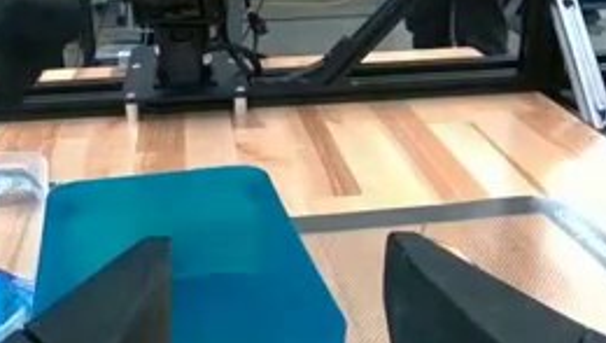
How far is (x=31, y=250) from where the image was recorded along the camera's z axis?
492 mm

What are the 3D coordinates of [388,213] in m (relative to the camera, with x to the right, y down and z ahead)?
(0.059, 0.029, 0.554)

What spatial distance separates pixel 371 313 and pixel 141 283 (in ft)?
1.194

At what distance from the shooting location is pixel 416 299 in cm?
9.5

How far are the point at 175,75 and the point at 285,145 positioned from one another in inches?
6.16

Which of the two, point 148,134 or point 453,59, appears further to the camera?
point 453,59

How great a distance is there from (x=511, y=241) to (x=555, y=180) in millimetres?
115

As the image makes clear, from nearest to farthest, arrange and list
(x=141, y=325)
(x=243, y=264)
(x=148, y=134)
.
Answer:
(x=141, y=325)
(x=243, y=264)
(x=148, y=134)

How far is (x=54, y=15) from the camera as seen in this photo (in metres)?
0.446

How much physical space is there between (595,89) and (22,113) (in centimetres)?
55.3

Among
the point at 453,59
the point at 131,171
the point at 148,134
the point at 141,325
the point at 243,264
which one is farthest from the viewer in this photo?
the point at 453,59

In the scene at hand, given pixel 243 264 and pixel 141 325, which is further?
pixel 243 264

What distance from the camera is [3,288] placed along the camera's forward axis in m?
0.414

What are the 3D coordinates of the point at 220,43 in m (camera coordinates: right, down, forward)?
(-0.084, -0.128, 0.745)

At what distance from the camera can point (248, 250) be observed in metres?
0.465

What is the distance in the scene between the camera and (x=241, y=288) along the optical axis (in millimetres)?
457

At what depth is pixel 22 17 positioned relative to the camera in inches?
17.42

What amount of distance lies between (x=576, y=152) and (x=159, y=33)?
39.1 cm

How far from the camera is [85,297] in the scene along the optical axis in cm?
8.2

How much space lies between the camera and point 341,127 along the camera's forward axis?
0.712 metres

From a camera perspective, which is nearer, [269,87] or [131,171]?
[131,171]

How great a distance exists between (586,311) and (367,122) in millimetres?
323

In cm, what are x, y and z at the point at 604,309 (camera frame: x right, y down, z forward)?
(16.6, 7.6, 44.6)
